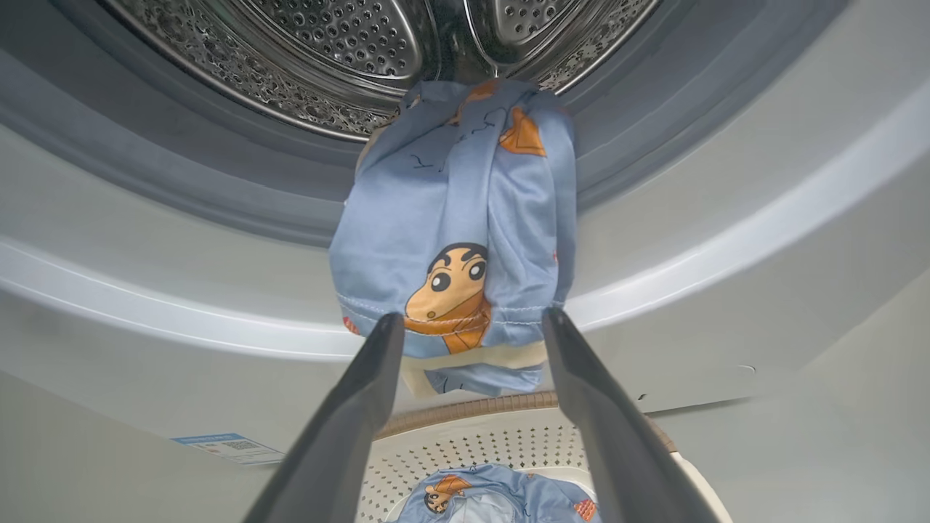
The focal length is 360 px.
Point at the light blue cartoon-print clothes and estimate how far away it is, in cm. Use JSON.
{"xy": [458, 240], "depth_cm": 14.3}
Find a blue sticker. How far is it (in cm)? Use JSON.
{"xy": [217, 444], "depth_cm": 32.5}
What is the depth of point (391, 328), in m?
0.094
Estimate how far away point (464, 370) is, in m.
0.170
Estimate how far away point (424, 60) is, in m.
0.399
